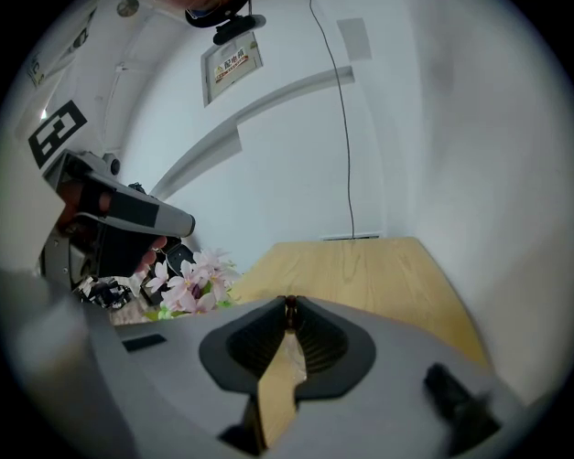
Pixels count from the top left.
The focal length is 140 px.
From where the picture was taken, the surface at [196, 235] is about 57.0 in away.
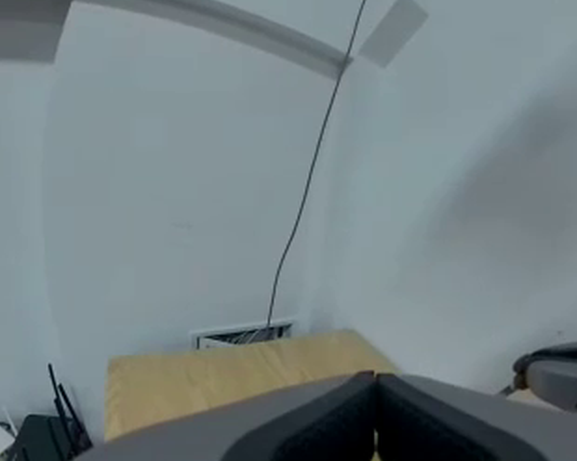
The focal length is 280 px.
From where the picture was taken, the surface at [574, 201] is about 11.7 in away.
